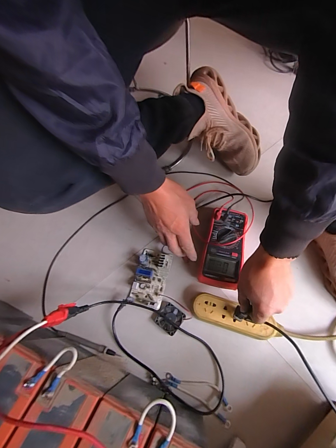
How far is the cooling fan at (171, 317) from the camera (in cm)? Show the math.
Opposite edges: (158, 310), (180, 325)
Physical span ~ 5.5 cm
Span in the image = sqrt((180 - 158)**2 + (325 - 310)**2) = 27 px
Focal length ~ 240 px
Depth = focal length * physical span / span in the image = 240 * 5.5 / 27 = 48.9 cm
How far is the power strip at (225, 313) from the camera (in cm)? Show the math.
Opposite edges: (192, 304), (277, 333)
Physical span ~ 18.6 cm
Span in the image = sqrt((277 - 192)**2 + (333 - 304)**2) = 90 px
Depth = focal length * physical span / span in the image = 240 * 18.6 / 90 = 49.6 cm
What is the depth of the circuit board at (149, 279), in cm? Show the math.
Opposite edges: (157, 250), (143, 304)
Physical span ~ 12.4 cm
Span in the image = sqrt((157 - 143)**2 + (304 - 250)**2) = 56 px
Depth = focal length * physical span / span in the image = 240 * 12.4 / 56 = 53.1 cm
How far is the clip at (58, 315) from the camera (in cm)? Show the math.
Opposite edges: (44, 326), (75, 303)
Physical span ~ 6.6 cm
Span in the image = sqrt((75 - 44)**2 + (326 - 303)**2) = 39 px
Depth = focal length * physical span / span in the image = 240 * 6.6 / 39 = 40.6 cm
